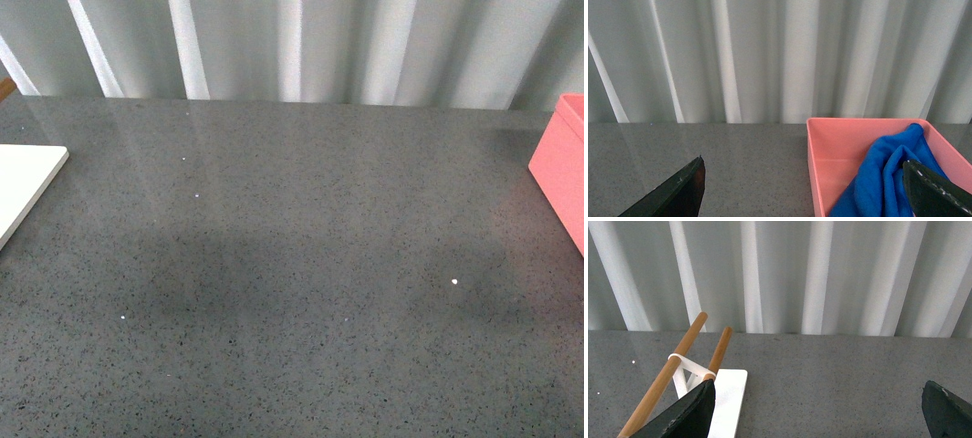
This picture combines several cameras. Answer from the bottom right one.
Input: For the TCP to reach the white board at pixel x=726, y=420, what translation is needed in the TCP frame?
(A) right 11.6 cm, up 25.1 cm, forward 21.2 cm
(B) right 11.6 cm, down 25.1 cm, forward 21.2 cm
(C) left 11.6 cm, up 25.1 cm, forward 21.2 cm
(D) left 11.6 cm, down 25.1 cm, forward 21.2 cm
Output: (D)
